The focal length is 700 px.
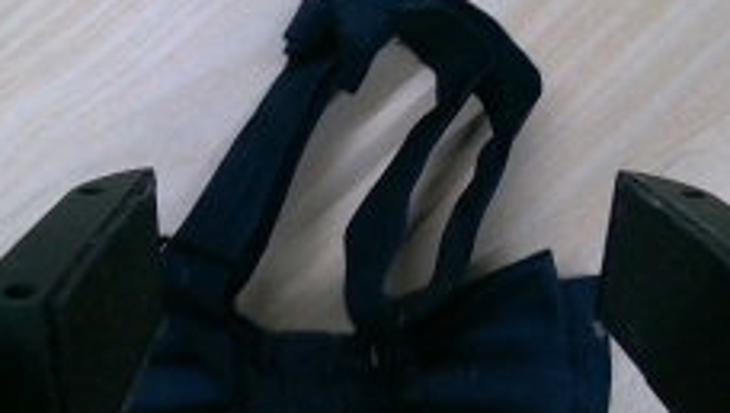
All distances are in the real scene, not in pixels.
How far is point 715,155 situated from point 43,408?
135 millimetres

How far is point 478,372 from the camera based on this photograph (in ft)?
0.439

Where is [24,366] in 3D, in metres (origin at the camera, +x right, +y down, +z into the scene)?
(-0.034, 0.016, 0.068)

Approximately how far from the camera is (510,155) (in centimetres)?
14.8

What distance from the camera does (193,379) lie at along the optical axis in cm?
13.3

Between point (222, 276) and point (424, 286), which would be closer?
point (222, 276)

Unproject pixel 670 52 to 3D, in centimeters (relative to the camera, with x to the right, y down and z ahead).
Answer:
(6.5, -3.2, 14.9)

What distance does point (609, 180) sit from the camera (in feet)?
0.484

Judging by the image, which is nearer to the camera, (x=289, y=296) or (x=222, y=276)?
(x=222, y=276)

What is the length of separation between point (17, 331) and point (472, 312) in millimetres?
87

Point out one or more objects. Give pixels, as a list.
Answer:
- dark navy bow tie [382,388]

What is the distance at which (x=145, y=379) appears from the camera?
13.4 centimetres

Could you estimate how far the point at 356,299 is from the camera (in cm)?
13.1

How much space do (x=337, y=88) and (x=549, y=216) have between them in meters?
0.052

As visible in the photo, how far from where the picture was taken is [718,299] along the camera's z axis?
3.20 inches

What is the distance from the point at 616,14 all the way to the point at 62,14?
12.2 cm

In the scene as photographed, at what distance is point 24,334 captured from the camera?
0.067 metres
